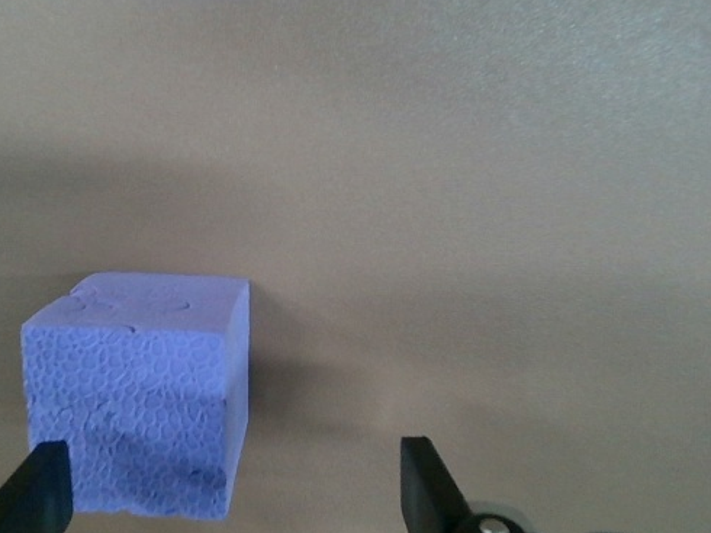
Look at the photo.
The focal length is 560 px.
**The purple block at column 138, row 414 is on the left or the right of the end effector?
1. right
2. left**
2. left

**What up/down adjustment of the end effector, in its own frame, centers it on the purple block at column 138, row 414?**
1.5 cm up

